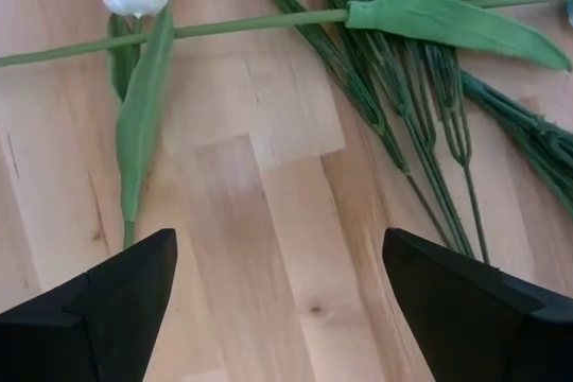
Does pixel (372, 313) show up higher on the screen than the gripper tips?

No.

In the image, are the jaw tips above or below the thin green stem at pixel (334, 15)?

In the image, the jaw tips are below the thin green stem at pixel (334, 15).

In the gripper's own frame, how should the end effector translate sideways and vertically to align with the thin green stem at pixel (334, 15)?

Go 0.020 m right and 0.074 m up.

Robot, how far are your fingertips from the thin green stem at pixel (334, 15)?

The gap is 0.103 m.

